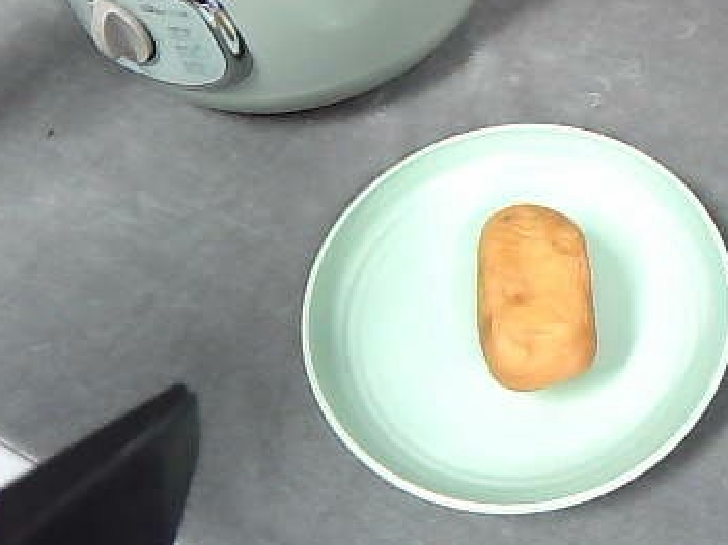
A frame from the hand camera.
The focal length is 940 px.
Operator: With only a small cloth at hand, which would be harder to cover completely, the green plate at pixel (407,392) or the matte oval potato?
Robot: The green plate
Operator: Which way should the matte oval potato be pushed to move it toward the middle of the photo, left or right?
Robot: Left
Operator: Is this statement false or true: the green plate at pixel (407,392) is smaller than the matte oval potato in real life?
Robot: False
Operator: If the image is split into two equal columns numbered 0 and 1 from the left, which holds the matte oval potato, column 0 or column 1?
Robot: Column 1
